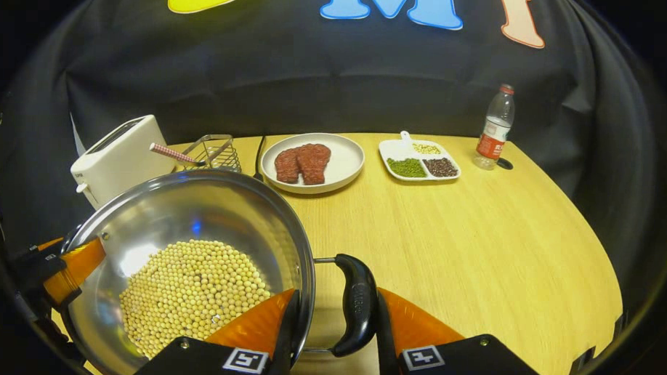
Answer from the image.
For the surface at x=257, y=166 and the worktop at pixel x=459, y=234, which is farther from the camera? My answer is the surface at x=257, y=166.
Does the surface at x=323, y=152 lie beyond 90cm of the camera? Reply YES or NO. NO
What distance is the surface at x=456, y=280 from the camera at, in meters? Its depth is about 0.250m.
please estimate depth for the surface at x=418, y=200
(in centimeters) Roughly 37.9cm.
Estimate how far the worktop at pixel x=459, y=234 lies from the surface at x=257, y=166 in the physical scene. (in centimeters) Approximately 39.7cm.
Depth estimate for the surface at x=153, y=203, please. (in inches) It's 8.1in away.
